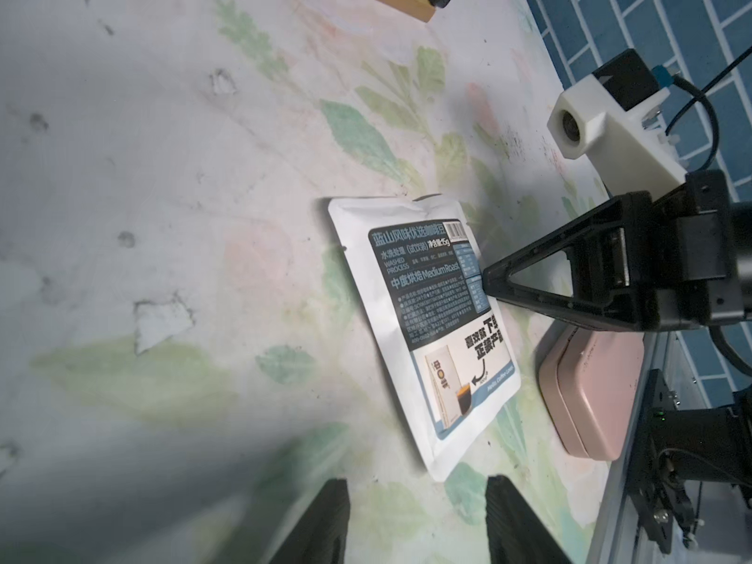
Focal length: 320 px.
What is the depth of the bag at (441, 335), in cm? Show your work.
Actual span ≈ 12.2 cm
Edges: (391, 198), (478, 434)
Span in the image = sqrt((478 - 391)^2 + (434 - 198)^2) = 252 px
Distance = focal length * actual span / span in the image = 320 * 12.2 / 252 = 15.5 cm
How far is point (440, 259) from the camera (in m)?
0.172
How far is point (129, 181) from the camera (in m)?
0.095
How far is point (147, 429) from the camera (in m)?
0.084
